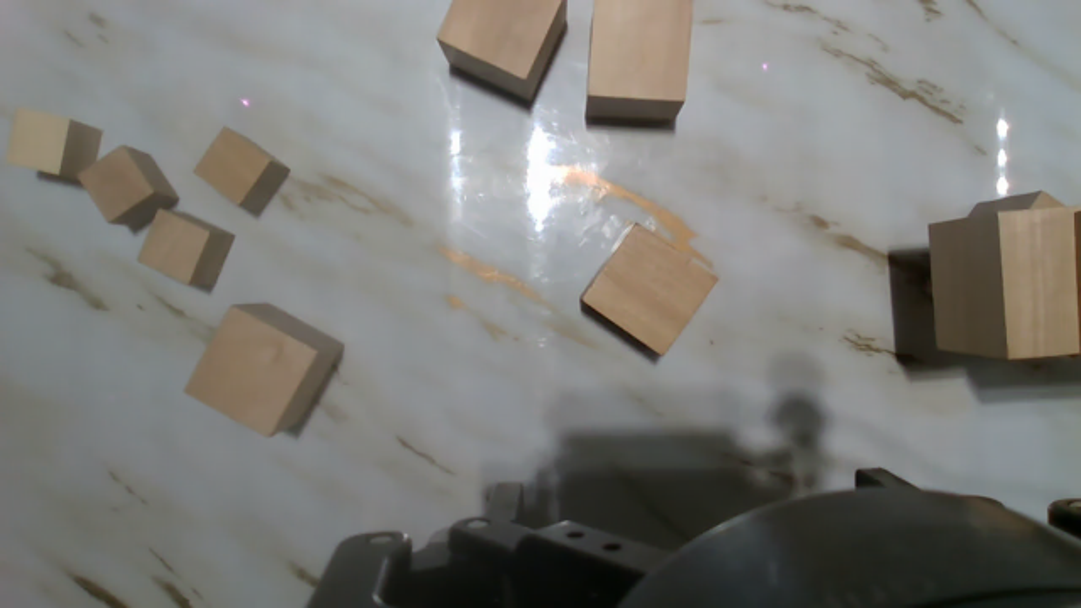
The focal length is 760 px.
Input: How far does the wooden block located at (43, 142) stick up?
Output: I'd say 1.1 inches.
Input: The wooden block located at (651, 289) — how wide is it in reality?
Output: I'd estimate 1.9 inches.
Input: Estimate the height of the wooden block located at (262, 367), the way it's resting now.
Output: I'd say 1.9 inches.
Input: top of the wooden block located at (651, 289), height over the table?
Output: It reaches 1.9 inches.
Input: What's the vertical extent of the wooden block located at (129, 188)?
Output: I'd say 1.1 inches.
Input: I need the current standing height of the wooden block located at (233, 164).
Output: It stands 1.2 inches high.
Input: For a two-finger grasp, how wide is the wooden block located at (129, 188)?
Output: Roughly 1.5 inches.
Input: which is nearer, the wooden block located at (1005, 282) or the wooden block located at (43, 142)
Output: Closer: the wooden block located at (1005, 282)
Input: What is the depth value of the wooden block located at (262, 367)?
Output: Close to 14.9 inches.
